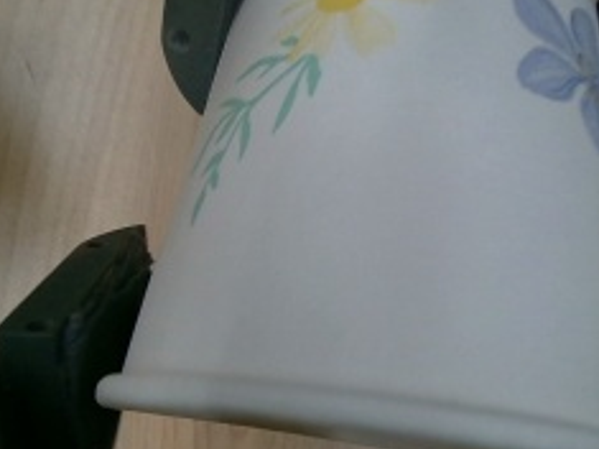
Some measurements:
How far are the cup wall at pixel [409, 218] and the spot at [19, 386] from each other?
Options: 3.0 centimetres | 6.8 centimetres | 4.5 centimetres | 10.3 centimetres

4.5 centimetres

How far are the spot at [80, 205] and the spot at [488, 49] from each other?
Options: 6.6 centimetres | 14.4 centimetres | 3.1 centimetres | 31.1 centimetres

14.4 centimetres

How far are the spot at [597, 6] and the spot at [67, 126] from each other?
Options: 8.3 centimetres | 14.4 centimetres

14.4 centimetres

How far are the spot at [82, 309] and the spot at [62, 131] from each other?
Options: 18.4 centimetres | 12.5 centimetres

12.5 centimetres

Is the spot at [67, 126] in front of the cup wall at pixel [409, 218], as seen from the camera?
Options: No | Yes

No

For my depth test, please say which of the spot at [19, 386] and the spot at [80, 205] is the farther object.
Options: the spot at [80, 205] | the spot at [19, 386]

the spot at [80, 205]

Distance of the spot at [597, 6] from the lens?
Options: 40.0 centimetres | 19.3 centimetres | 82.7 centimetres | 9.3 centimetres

9.3 centimetres

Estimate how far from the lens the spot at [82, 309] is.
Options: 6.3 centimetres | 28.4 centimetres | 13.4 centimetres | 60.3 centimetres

6.3 centimetres

